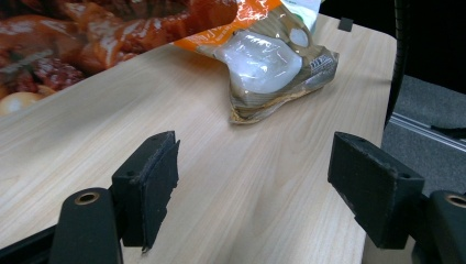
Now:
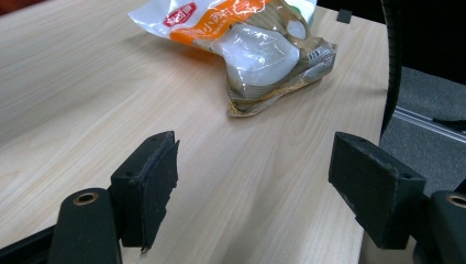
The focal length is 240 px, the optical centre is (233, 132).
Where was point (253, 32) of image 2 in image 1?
[256, 39]
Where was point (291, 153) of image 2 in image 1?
[293, 161]
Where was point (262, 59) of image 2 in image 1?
[264, 67]
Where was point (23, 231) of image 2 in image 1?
[23, 237]
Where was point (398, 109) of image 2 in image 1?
[396, 116]
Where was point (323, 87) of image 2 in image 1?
[325, 95]
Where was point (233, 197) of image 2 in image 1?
[235, 205]
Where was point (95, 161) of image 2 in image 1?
[96, 166]
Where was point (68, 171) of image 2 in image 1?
[70, 175]
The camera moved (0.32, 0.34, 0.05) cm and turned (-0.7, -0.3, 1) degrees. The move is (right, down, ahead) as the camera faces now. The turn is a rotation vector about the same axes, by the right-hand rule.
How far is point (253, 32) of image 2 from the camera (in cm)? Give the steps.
In image 1: (256, 39)
Lens distortion: small
With the camera's turn undone = (256, 39) rotated by (0.7, 0.3, -1) degrees = (256, 35)
Disparity in x = 256 - 253 = 3 px, too small to triangulate
Depth ≈ 24.7 cm
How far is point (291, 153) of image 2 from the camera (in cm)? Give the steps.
In image 1: (293, 161)
Lens distortion: small
With the camera's turn undone = (293, 161) rotated by (0.7, 0.3, -1) degrees = (295, 157)
Disparity in x = 295 - 291 = 4 px, too small to triangulate
Depth ≈ 20.4 cm
